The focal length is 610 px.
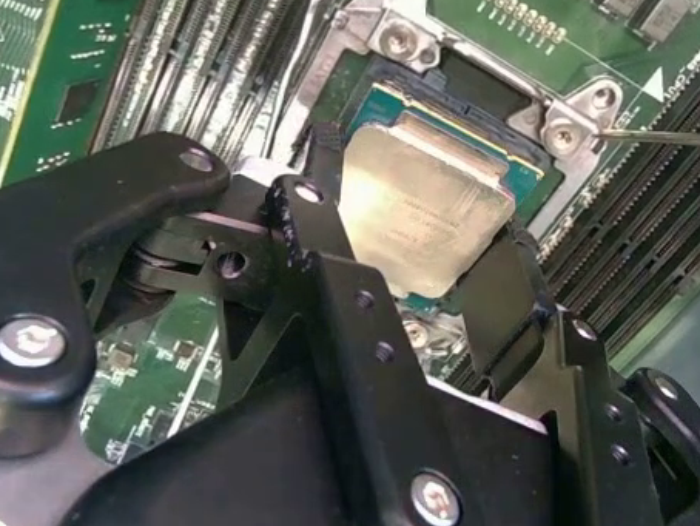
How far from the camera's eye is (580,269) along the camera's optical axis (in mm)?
170

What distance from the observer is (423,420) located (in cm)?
7.1

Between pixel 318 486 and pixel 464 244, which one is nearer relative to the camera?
pixel 318 486

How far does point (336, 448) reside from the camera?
69 millimetres

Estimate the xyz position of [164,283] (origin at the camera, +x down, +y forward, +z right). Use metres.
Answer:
(0.003, 0.101, -0.030)

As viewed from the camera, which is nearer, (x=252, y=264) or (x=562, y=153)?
(x=252, y=264)

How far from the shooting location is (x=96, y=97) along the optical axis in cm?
14.1

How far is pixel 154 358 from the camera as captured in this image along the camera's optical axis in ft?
0.643

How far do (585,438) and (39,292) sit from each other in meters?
0.072

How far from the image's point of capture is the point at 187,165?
10.2 centimetres

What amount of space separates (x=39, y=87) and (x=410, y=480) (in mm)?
104

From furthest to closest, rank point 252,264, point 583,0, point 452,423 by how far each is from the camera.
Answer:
point 583,0
point 252,264
point 452,423

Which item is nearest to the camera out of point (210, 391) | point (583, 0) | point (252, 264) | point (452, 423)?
point (452, 423)

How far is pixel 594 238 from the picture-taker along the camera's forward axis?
163mm

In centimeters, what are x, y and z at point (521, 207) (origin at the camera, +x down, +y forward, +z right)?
(-1.5, 16.2, 4.6)

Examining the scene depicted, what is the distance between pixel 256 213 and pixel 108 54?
5.8cm

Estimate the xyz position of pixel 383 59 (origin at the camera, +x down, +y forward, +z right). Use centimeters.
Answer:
(-4.7, 14.0, 0.8)

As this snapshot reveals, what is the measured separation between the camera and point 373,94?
5.57 inches

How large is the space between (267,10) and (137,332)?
0.346ft

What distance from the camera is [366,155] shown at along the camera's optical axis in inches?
5.39
